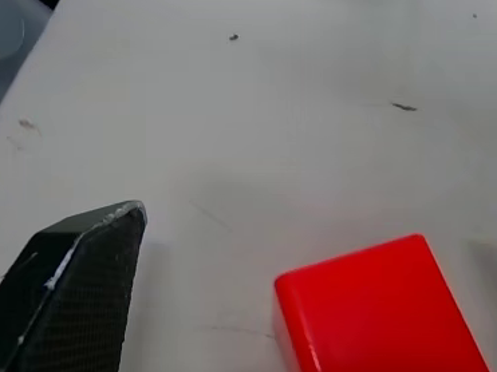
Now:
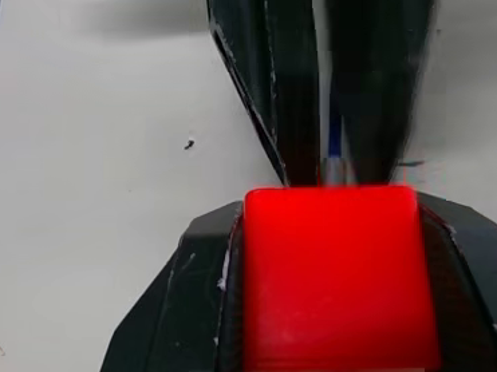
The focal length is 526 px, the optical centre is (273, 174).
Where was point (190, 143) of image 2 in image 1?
[235, 37]
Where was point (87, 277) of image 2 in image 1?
[120, 106]
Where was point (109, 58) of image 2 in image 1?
out of view
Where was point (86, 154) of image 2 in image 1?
[152, 20]
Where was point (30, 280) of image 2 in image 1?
[78, 94]
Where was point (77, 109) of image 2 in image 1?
out of view
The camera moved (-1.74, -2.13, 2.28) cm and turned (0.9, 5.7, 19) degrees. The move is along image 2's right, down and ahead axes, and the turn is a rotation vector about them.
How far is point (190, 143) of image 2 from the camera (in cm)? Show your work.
Match in image 1: (235, 37)
Lens distortion: small
Without the rotation = (235, 37) rotated by (-0.9, -5.7, -19) degrees = (141, 72)
Shift in y = 72 − 143 = -71 px
Pixels from centre = 72 − 174 = -102 px
Depth = (focal length × move down − pixels from centre × move ahead) ÷ shift = (526 × (-2.13) − (-102) × 2.28) ÷ (-71) = (-1120.38 − (-232.56)) ÷ (-71) = -887.82 ÷ (-71) = 12.5 cm
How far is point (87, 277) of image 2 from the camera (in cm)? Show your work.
Match in image 1: (120, 106)
Lens distortion: small
Without the rotation = (120, 106) rotated by (-0.9, -5.7, -19) degrees = (49, 176)
Shift in y = 176 − 277 = -101 px
Pixels from centre = 176 − 174 = 2 px
Depth = (focal length × move down − pixels from centre × move ahead) ÷ shift = (526 × (-2.13) − 2 × 2.28) ÷ (-101) = (-1120.38 − 4.56) ÷ (-101) = -1124.94 ÷ (-101) = 11.1 cm
